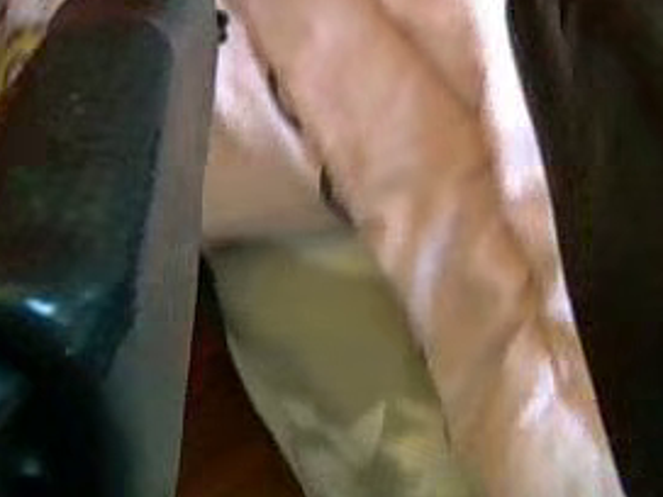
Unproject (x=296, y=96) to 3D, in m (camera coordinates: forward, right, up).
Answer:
(0.351, -0.014, 0.056)

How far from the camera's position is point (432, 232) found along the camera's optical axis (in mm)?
335

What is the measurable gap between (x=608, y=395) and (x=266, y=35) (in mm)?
294

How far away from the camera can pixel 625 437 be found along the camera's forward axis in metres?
0.081

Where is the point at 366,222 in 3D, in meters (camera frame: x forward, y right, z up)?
(0.346, 0.012, 0.009)

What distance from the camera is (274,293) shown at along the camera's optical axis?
15.41 inches

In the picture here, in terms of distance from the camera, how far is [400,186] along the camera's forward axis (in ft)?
1.112

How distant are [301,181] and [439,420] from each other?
0.098 meters

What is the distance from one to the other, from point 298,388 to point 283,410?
3.5 centimetres

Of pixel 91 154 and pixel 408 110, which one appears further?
pixel 408 110

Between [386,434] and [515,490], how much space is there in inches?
2.78

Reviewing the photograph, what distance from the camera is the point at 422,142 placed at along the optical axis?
336mm

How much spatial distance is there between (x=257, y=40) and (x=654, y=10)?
0.971 ft

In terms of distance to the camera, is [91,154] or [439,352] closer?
[91,154]

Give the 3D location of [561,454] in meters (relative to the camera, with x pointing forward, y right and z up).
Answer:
(0.302, 0.070, -0.062)

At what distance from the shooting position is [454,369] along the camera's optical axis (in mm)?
332

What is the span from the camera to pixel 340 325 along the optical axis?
373 mm

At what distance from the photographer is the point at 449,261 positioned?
33.2cm

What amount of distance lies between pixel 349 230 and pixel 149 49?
29.1 cm

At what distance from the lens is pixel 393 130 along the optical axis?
0.340 m
